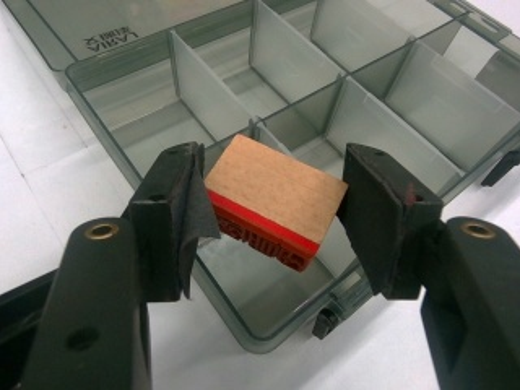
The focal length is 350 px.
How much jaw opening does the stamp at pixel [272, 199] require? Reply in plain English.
The real width of the stamp at pixel [272, 199] is roughly 3.8 cm.
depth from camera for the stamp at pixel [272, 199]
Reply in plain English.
The depth at the stamp at pixel [272, 199] is 9.8 cm.
